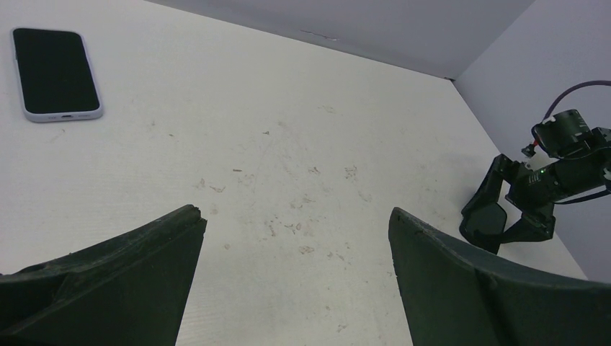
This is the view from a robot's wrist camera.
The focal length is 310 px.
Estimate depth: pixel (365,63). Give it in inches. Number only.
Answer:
29.8
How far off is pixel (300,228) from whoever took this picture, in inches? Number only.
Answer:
16.3
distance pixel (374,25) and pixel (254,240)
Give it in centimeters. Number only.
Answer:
62.5
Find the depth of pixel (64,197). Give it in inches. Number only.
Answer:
12.4
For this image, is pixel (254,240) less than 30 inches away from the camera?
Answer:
Yes.
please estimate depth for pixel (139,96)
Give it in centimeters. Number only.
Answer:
42.2
